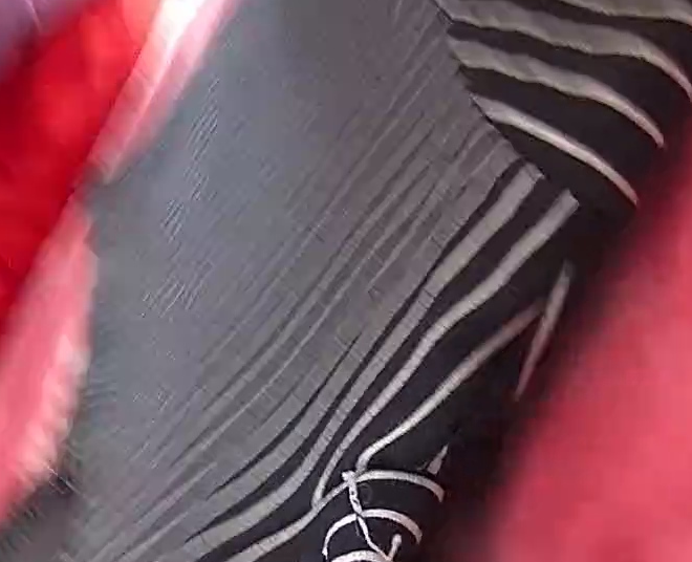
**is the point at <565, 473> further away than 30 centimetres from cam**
No.

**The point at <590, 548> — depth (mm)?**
108

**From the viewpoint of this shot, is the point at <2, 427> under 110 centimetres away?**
Yes.

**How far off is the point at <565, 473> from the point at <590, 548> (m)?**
0.015

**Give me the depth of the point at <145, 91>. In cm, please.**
58.7

